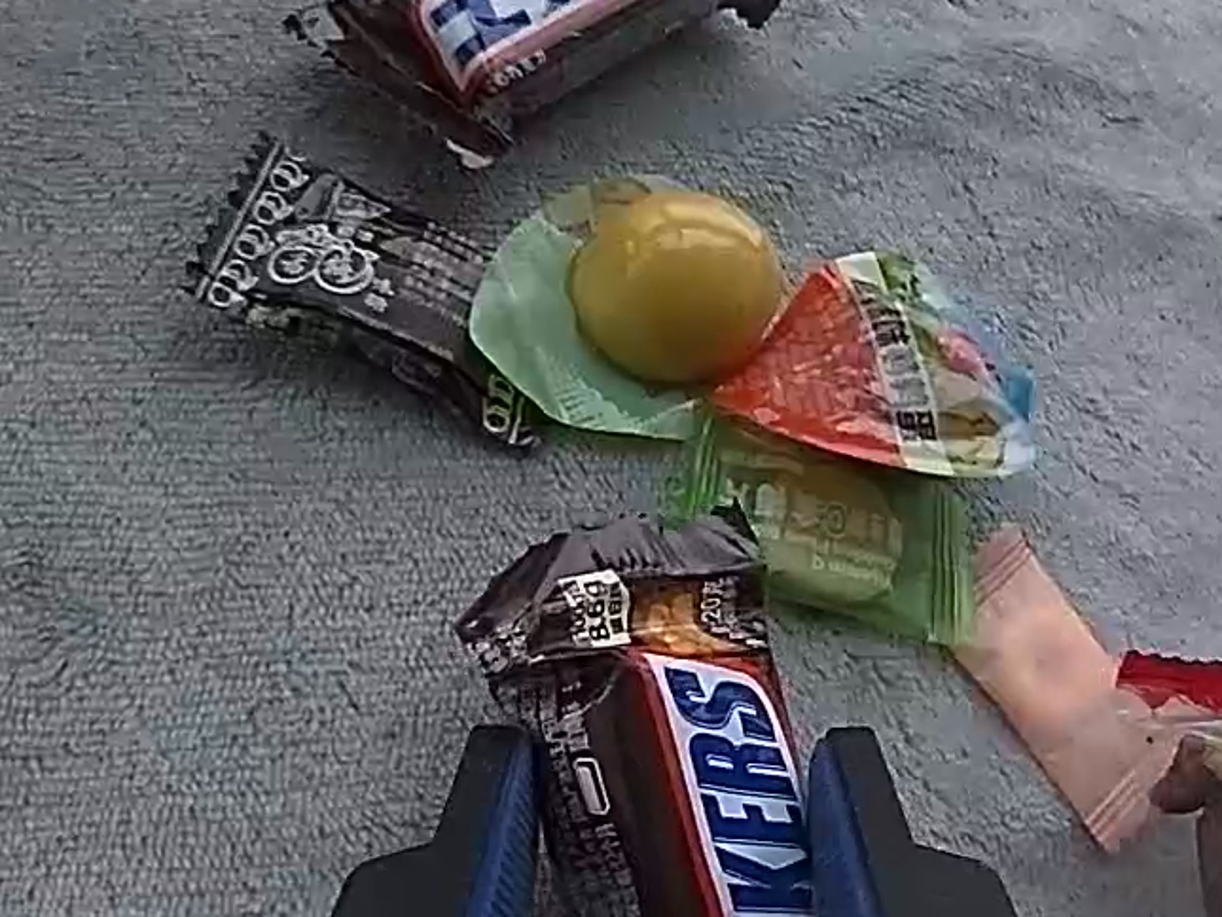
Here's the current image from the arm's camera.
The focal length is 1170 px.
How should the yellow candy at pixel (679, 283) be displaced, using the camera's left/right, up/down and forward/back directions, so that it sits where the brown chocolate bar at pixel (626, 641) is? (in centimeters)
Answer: Left by 0.6 centimeters; down by 4.2 centimeters; back by 4.0 centimeters
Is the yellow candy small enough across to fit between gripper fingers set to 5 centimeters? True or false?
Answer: True
